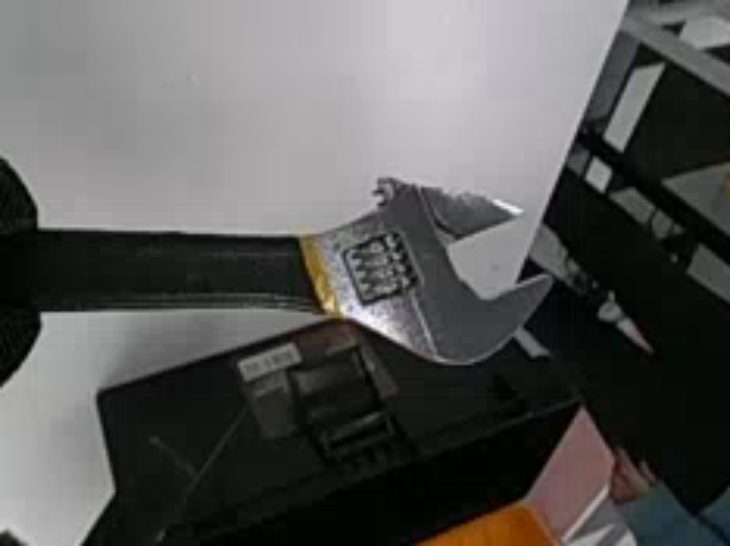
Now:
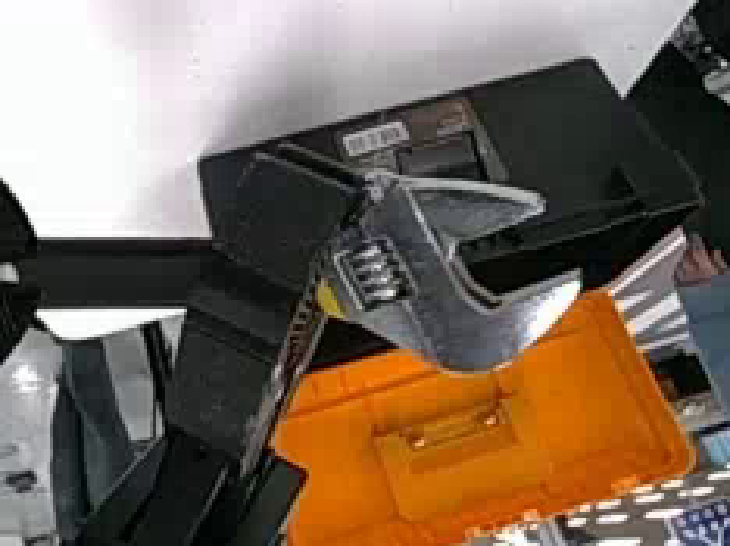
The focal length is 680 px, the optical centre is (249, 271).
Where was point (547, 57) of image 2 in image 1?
hidden
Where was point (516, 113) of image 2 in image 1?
hidden
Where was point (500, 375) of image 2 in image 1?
out of view
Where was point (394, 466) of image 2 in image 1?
out of view
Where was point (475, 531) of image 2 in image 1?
out of view
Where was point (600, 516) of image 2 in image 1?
out of view
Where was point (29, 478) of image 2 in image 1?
out of view
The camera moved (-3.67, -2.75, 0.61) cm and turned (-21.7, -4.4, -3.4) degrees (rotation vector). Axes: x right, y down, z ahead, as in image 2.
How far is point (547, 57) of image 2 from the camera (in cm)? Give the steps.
Match in image 1: hidden, so can't triangulate
Estimated depth: about 52.4 cm
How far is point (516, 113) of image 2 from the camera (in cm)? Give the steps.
Match in image 1: hidden, so can't triangulate
Estimated depth: about 51.3 cm
